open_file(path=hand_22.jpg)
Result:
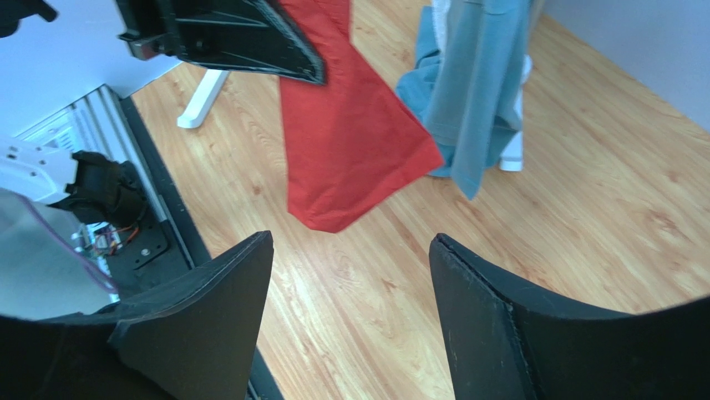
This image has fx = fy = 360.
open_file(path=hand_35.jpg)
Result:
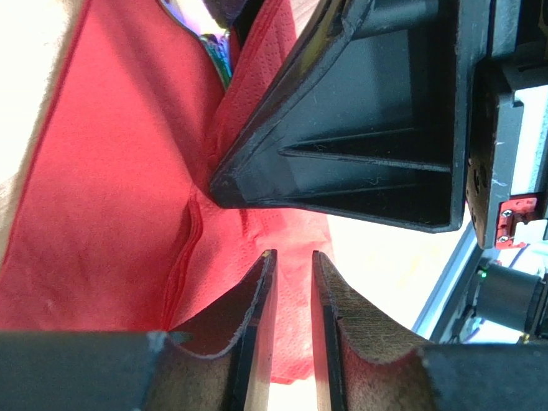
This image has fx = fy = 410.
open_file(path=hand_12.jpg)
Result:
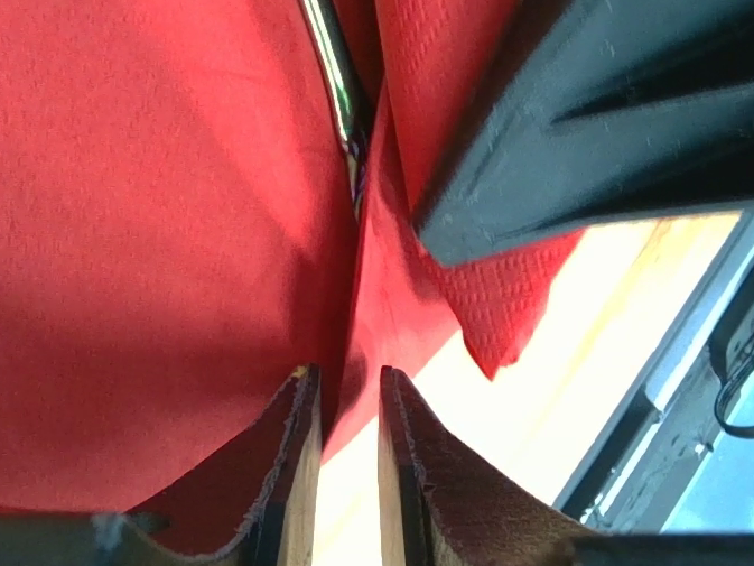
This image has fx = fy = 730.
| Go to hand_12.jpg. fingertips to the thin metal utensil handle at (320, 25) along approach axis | 3cm. |
